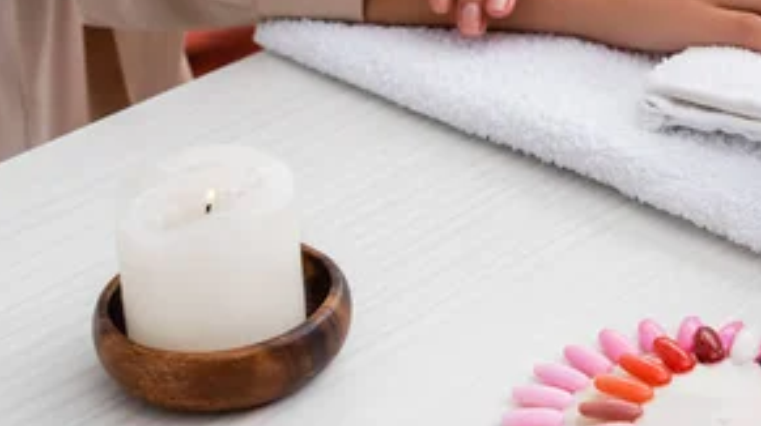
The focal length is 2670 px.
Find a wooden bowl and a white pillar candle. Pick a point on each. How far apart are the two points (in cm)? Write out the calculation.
Wooden bowl: pixel (231, 364), depth ≈ 103.5 cm
White pillar candle: pixel (213, 252), depth ≈ 103.1 cm
Difference across the image ≈ 4.4 cm
Depth difference = 103.5 − 103.1 = 0.4 cm
Total distance = √(difference across the image² + depth difference²) = √(4.4² + 0.4²) = 4.4 cm
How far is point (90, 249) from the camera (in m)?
1.142
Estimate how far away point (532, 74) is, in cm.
125.0
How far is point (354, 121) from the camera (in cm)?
123.9
